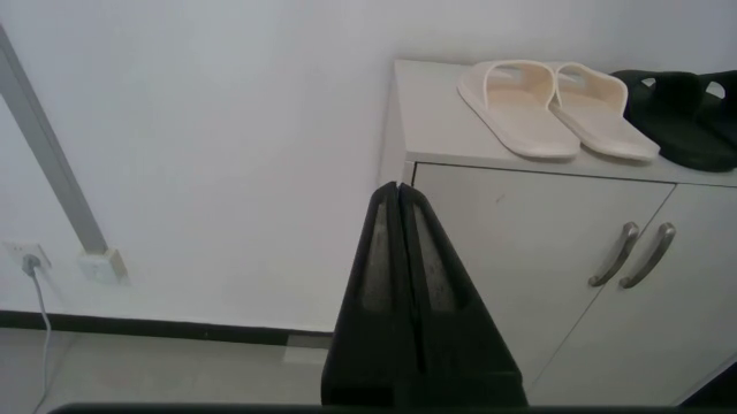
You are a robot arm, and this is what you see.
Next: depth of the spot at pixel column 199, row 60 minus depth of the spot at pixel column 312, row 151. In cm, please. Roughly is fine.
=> -8 cm
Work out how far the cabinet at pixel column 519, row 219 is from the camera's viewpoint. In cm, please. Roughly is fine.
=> 35 cm
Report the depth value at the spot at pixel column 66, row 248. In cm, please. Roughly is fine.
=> 73 cm
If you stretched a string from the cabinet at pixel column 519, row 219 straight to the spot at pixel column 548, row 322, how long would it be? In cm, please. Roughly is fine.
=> 18 cm
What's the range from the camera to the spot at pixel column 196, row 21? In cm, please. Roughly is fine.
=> 50 cm
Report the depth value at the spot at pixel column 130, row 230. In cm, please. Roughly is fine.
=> 71 cm
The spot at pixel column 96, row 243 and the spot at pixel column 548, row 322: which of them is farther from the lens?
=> the spot at pixel column 96, row 243
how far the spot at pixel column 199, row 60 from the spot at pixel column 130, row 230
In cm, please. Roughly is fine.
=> 37 cm
